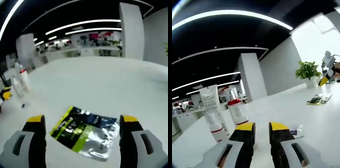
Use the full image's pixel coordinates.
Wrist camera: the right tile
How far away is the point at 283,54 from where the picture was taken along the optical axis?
8.684 feet

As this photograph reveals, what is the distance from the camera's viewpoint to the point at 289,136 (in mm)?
58

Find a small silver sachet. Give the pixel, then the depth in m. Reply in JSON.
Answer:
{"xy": [296, 130], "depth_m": 0.156}

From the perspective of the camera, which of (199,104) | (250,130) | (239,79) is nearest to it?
(250,130)

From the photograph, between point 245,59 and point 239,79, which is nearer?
point 245,59

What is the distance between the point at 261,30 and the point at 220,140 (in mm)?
2866

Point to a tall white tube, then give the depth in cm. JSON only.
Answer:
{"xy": [209, 101], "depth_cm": 18.0}

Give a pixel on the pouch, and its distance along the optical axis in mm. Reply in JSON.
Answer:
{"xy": [318, 99], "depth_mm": 283}

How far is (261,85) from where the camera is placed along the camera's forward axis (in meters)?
2.979

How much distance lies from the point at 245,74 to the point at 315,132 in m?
2.836

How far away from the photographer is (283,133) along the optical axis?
2.58 inches

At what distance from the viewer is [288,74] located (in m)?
2.637

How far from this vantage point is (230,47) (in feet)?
7.965

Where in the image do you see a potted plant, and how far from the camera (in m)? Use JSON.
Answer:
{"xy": [307, 70], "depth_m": 0.775}

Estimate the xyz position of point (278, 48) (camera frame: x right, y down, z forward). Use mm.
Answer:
(935, -1513, 2813)

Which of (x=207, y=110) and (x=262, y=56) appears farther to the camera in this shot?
(x=262, y=56)

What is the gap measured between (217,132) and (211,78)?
15.692 ft

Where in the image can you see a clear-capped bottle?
[236, 112]

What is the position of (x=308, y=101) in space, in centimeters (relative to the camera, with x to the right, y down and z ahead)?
(29.2, 9.3, 33.2)

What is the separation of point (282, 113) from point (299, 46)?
2.568 m

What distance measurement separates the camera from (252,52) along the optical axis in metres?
3.379

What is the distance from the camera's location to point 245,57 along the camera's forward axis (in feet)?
9.657
